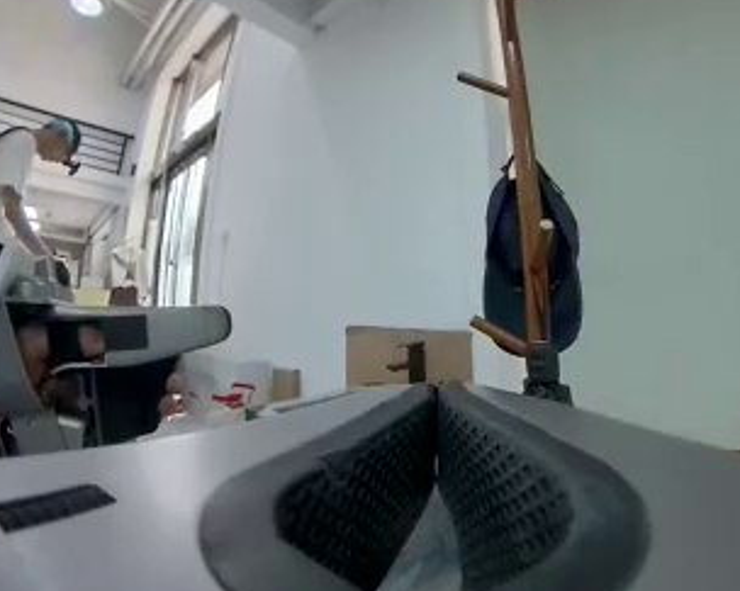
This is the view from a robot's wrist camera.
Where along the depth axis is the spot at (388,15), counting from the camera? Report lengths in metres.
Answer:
about 1.59 meters
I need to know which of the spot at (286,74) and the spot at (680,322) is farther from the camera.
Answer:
the spot at (286,74)
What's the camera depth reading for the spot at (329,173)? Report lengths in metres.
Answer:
about 1.86 meters
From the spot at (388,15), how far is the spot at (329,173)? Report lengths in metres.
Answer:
about 0.93 meters
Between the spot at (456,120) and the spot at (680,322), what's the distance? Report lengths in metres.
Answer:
about 1.11 meters
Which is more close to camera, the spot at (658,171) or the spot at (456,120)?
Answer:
the spot at (658,171)
